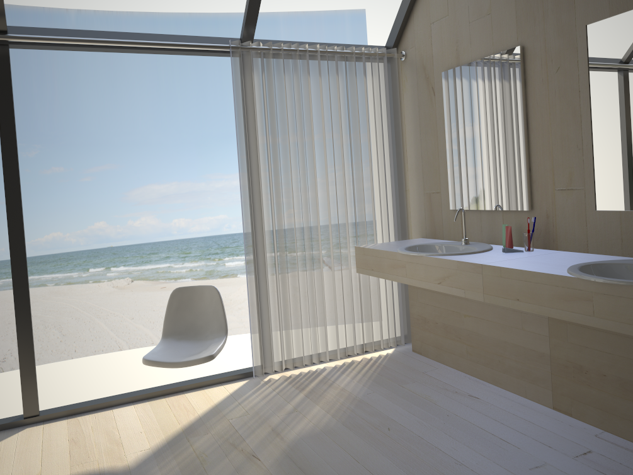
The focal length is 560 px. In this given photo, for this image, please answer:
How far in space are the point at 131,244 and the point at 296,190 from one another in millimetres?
10377

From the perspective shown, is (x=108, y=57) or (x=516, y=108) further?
(x=108, y=57)

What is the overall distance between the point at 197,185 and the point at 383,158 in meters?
10.2

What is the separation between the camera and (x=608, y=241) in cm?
257

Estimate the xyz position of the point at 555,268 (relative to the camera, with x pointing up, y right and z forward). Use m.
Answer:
(-0.13, 1.00, 2.35)

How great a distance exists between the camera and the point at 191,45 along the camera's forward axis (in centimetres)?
321

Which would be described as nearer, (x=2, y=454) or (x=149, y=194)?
(x=2, y=454)

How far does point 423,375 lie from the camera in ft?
11.3

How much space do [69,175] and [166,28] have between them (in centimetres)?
411

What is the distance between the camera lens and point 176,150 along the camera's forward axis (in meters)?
13.2

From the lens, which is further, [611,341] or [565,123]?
[565,123]

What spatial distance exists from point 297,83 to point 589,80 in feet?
5.62

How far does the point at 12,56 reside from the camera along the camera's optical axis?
11.8m

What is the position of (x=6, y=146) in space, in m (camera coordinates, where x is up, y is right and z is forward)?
(0.49, -1.66, 2.96)

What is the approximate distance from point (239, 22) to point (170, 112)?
277 cm

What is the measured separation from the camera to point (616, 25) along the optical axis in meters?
2.40

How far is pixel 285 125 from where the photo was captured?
11.4ft

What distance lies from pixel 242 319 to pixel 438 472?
1183 cm

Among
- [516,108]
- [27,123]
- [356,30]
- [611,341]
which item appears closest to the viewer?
[611,341]

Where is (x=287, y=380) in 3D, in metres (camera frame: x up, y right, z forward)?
(-0.88, -0.18, 3.50)

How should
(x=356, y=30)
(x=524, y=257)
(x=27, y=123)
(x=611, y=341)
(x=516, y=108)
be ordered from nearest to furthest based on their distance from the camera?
(x=611, y=341), (x=524, y=257), (x=516, y=108), (x=27, y=123), (x=356, y=30)

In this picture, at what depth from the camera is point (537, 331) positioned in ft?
9.35

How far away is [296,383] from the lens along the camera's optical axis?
3431 millimetres
